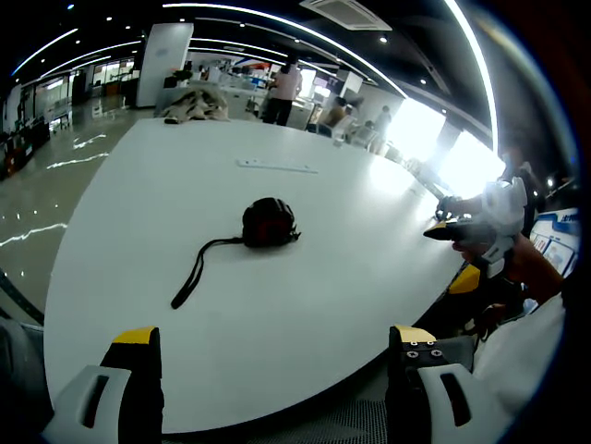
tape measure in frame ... yes
